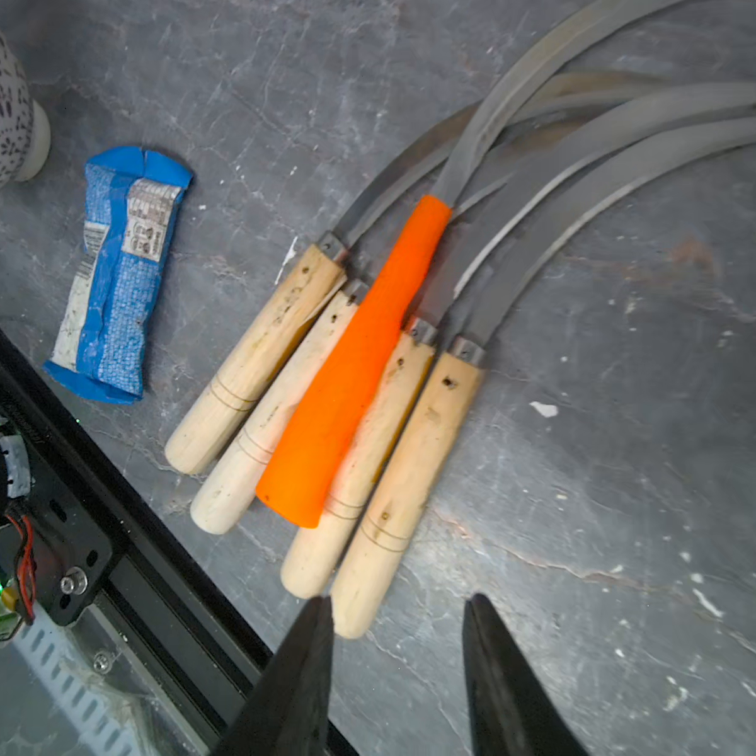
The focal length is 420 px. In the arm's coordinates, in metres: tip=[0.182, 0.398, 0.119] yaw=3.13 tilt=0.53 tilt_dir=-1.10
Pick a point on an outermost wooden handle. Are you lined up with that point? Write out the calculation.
Outermost wooden handle: at (273, 334)
Spot straight below the gripper: (462, 494)
Error right in the image ≈ -0.086 m
Error up in the image ≈ 0.070 m
Image right, in the arm's axes = (cos(yaw), sin(yaw)) = (cos(3.13), sin(3.13)) = (-1.000, 0.012)
Image up, in the arm's axes = (-sin(yaw), cos(yaw)) = (-0.012, -1.000)
Move = error right * image right + error up * image up = -0.086 * (-1.000, 0.012) + 0.070 * (-0.012, -1.000) = (0.085, -0.071) m
New position = tip + move = (0.182, 0.398) + (0.085, -0.071) = (0.267, 0.327) m
Distance to move = sqrt(0.085^2 + (-0.071)^2) = 0.111 m
Lined up (within 0.02 m)? 0.111 >= 0.02, so no
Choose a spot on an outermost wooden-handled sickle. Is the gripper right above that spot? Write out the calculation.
Outermost wooden-handled sickle: at (433, 426)
Spot straight below the gripper: (462, 494)
Error right in the image ≈ -0.010 m
Error up in the image ≈ 0.032 m
Image right, in the arm's axes = (cos(yaw), sin(yaw)) = (cos(3.13), sin(3.13)) = (-1.000, 0.012)
Image up, in the arm's axes = (-sin(yaw), cos(yaw)) = (-0.012, -1.000)
Move = error right * image right + error up * image up = -0.010 * (-1.000, 0.012) + 0.032 * (-0.012, -1.000) = (0.010, -0.032) m
New position = tip + move = (0.182, 0.398) + (0.010, -0.032) = (0.192, 0.366) m
Distance to move = sqrt(0.010^2 + (-0.032)^2) = 0.034 m
Lined up (within 0.02 m)? 0.034 >= 0.02, so no
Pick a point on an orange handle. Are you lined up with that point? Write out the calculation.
Orange handle: at (294, 484)
Spot straight below the gripper: (462, 494)
Error right in the image ≈ -0.065 m
Error up in the image ≈ 0.009 m
Image right, in the arm's axes = (cos(yaw), sin(yaw)) = (cos(3.13), sin(3.13)) = (-1.000, 0.012)
Image up, in the arm's axes = (-sin(yaw), cos(yaw)) = (-0.012, -1.000)
Move = error right * image right + error up * image up = -0.065 * (-1.000, 0.012) + 0.009 * (-0.012, -1.000) = (0.065, -0.010) m
New position = tip + move = (0.182, 0.398) + (0.065, -0.010) = (0.247, 0.388) m
Distance to move = sqrt(0.065^2 + (-0.010)^2) = 0.066 m
Lined up (within 0.02 m)? 0.066 >= 0.02, so no
